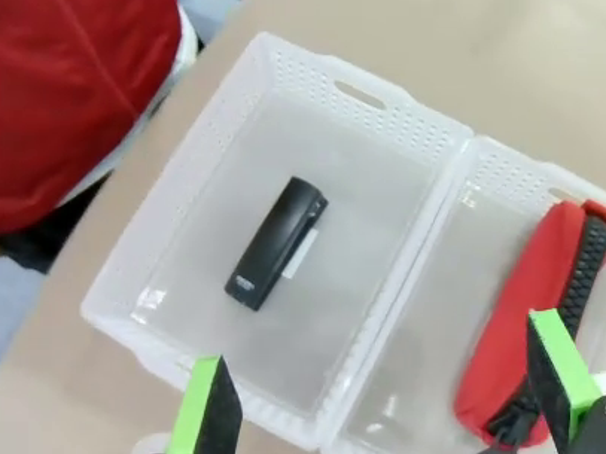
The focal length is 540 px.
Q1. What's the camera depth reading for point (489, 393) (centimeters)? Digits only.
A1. 38

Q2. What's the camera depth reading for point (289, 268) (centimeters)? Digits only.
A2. 48

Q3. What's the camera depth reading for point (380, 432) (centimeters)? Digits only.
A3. 44

